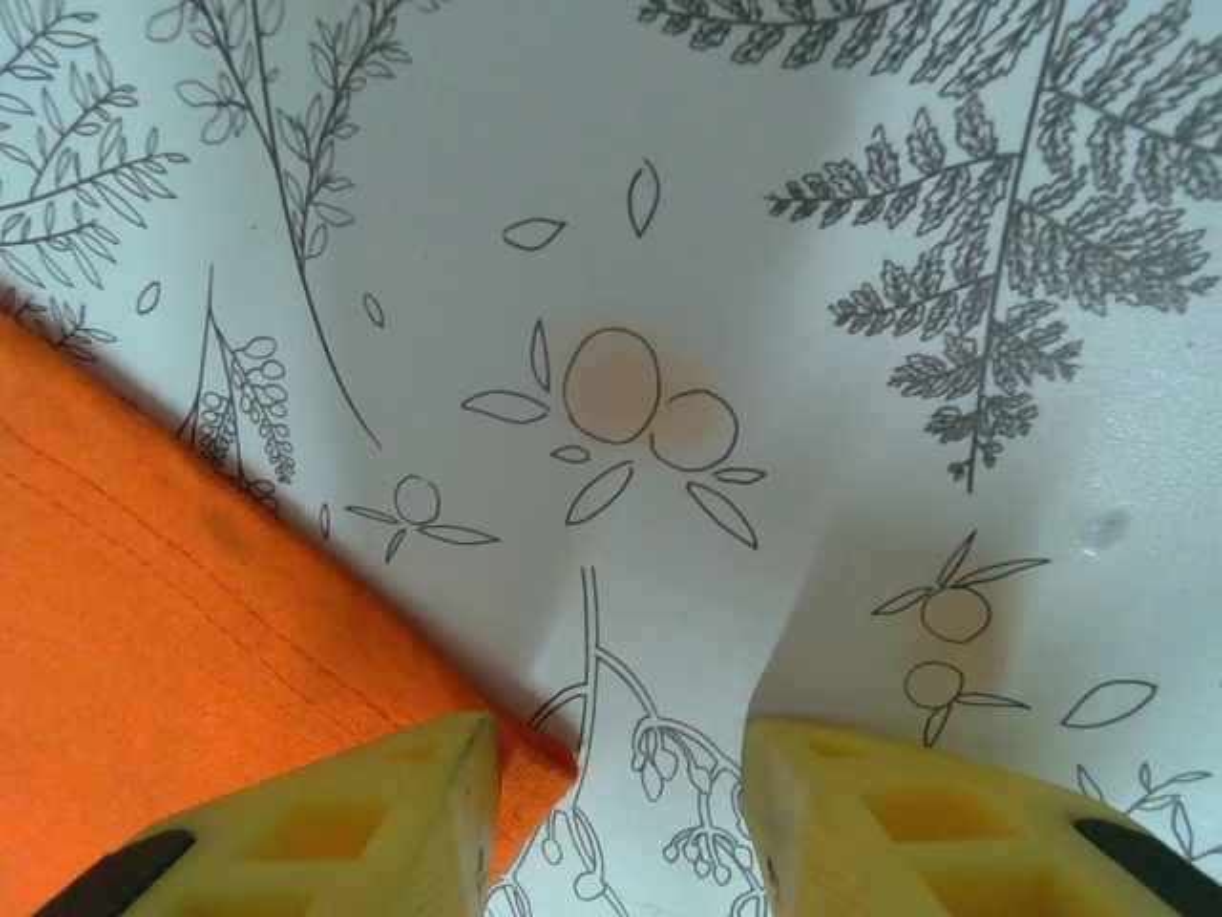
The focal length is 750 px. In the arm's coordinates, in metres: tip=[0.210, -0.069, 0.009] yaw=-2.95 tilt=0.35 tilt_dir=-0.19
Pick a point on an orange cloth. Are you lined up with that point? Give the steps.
Orange cloth: pixel (193, 654)
Where the gripper would land: (629, 735)
Offset right in the picture: about -0.066 m
Offset up in the picture: about 0.002 m
Picture right, in the arm's axes = (cos(yaw), sin(yaw)) = (cos(-2.95), sin(-2.95)) = (-0.982, -0.190)
Picture up, in the arm's axes = (-sin(yaw), cos(yaw)) = (0.190, -0.982)
Move = offset right * picture right + offset up * picture up = -0.066 * (-0.982, -0.190) + 0.002 * (0.190, -0.982) = (0.065, 0.011) m
New position = tip + move = (0.210, -0.069) + (0.065, 0.011) = (0.275, -0.058) m
Length of the move = sqrt(0.065^2 + 0.011^2) = 0.066 m
Lined up (within 0.02 m)? 0.066 >= 0.02, so no
